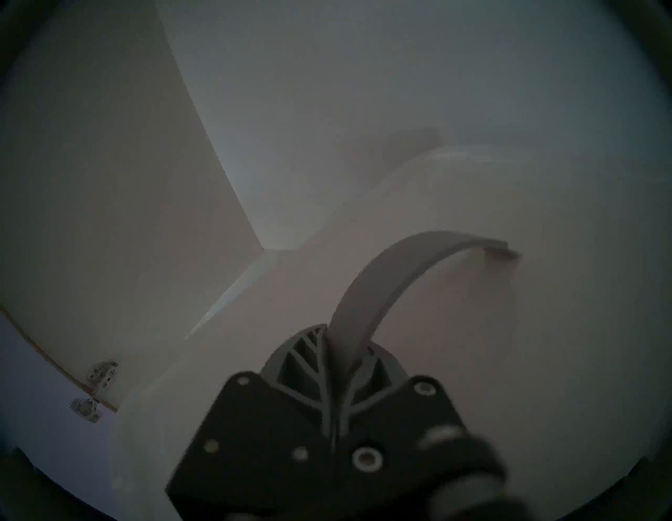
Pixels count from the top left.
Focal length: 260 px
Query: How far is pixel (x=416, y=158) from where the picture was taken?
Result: around 41.4 cm
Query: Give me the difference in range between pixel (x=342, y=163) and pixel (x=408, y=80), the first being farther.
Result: around 12.6 cm
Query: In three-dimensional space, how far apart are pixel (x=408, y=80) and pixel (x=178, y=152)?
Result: around 44.9 cm
